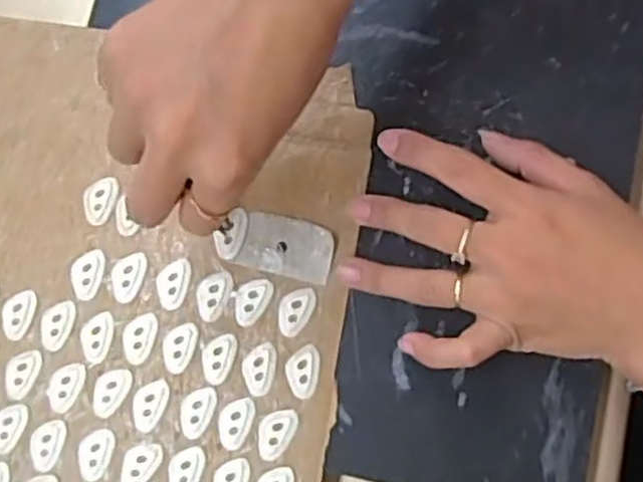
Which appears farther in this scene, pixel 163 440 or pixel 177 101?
pixel 163 440

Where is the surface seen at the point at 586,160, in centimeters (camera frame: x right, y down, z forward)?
(13.5, -4.1, 39.6)

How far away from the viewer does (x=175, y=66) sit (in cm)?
29.3

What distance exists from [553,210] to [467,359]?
0.08m

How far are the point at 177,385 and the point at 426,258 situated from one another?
0.459 ft

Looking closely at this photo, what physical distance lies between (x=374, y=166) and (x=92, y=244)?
0.497 feet

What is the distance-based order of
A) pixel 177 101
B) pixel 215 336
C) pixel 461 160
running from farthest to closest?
pixel 215 336, pixel 461 160, pixel 177 101

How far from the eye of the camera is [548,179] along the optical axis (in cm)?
37.6

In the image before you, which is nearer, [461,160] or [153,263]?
[461,160]

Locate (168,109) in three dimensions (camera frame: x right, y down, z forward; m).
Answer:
(-0.057, -0.049, 0.295)

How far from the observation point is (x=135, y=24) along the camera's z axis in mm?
296

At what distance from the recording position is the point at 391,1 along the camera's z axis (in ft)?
1.39

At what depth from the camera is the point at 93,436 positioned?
39.1cm

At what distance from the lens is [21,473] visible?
1.281ft

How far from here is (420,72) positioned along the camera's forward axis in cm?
41.6

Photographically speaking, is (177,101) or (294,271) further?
(294,271)

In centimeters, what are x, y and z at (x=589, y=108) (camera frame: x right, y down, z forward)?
(13.9, -6.9, 40.3)

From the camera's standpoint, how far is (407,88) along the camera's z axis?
415 millimetres

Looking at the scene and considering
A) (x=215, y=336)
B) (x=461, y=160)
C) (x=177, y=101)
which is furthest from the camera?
(x=215, y=336)

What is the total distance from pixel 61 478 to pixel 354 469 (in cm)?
14.5

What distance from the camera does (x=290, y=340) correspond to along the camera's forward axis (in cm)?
39.2

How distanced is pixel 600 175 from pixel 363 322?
0.14 meters

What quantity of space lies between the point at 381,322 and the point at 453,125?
110 mm
